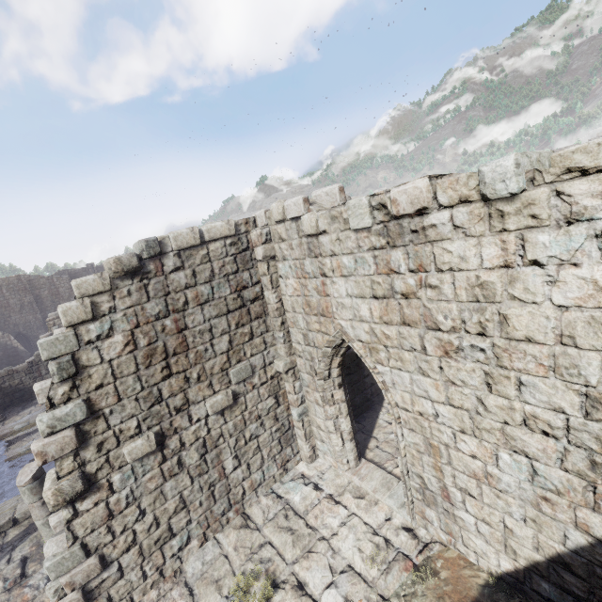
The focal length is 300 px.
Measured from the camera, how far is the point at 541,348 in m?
3.37

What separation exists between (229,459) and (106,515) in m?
2.51

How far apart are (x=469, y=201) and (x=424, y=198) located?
527mm

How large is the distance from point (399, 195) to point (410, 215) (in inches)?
12.7

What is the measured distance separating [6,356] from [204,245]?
43.5 meters

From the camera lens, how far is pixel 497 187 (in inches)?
127

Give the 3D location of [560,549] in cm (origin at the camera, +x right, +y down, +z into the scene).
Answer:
(347, 333, 403)

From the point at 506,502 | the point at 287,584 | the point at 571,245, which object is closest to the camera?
the point at 571,245

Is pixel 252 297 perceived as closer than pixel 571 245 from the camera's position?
No

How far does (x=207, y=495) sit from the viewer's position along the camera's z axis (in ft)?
22.9

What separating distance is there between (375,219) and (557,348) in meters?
2.75

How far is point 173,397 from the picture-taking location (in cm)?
643

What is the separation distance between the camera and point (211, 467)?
7.01m

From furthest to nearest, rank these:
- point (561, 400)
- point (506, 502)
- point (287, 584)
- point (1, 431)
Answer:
point (1, 431)
point (287, 584)
point (506, 502)
point (561, 400)

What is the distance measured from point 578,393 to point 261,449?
674 cm

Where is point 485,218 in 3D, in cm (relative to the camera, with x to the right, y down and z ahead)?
(213, -95, 347)

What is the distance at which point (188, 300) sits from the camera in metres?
6.46

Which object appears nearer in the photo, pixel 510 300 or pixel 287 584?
pixel 510 300

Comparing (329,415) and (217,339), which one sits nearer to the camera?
(217,339)

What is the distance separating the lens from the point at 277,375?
7930 millimetres

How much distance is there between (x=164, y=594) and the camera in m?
6.14

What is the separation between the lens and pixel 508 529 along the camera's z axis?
4555 mm

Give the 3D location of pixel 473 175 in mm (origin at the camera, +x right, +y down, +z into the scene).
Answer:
(1962, -1428, 3422)
